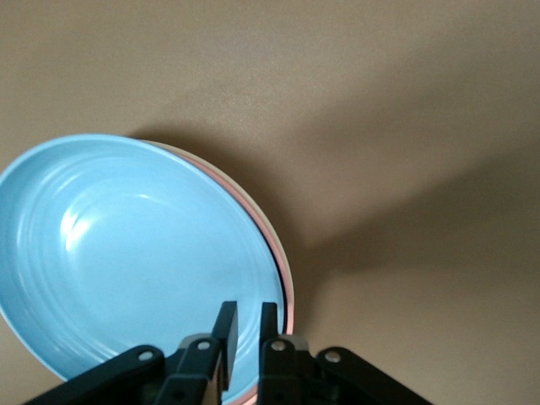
Distance and direction, both horizontal and vertical, from the gripper's aim to the light blue plate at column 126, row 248 (inches)? -> 3.4 left, 0.9 up
Approach-axis distance from fingertips to the light blue plate, please. I need it in inches. -> 2.3
